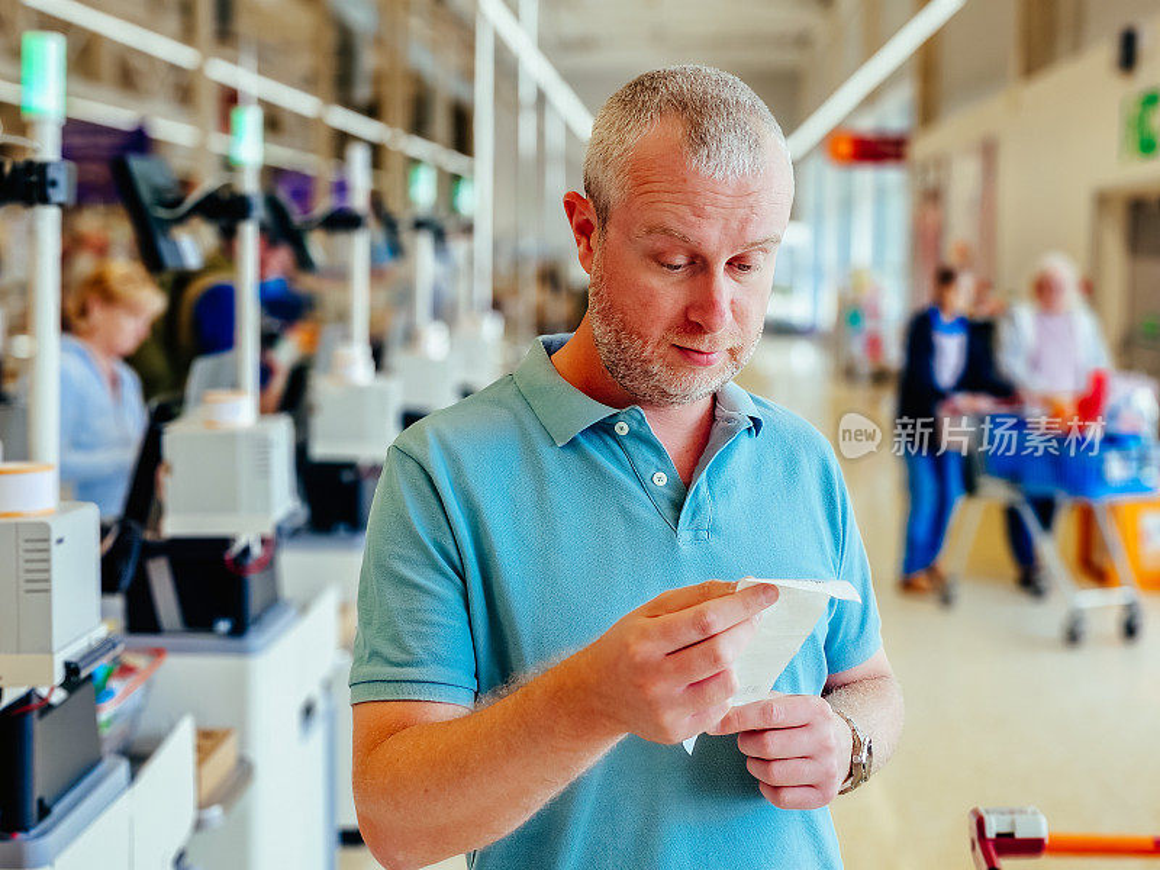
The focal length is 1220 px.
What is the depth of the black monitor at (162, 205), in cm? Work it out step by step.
Opposite edges: (137, 153), (179, 271)
Actual size ≈ 24.3 cm
Size in the image = √((179 - 137)² + (271 - 153)²) = 125 px
Depth = focal length · actual size / size in the image = 1220 · 24.3 / 125 = 237.2 cm
